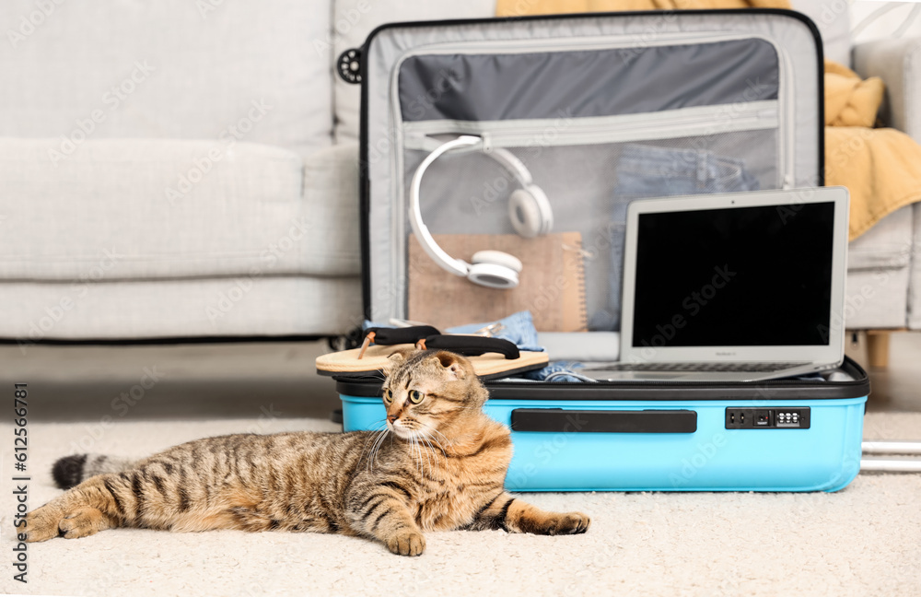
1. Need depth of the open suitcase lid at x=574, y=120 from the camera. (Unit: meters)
1.50
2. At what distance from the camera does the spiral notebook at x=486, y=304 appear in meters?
1.50
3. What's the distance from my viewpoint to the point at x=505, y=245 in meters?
1.51
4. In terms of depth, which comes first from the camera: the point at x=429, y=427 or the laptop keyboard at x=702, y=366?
point at x=429, y=427
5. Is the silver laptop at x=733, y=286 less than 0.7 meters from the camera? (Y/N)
N
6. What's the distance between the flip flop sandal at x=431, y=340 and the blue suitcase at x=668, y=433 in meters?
0.30
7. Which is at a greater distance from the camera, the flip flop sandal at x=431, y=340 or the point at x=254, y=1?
point at x=254, y=1
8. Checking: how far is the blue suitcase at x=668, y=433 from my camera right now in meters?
1.19
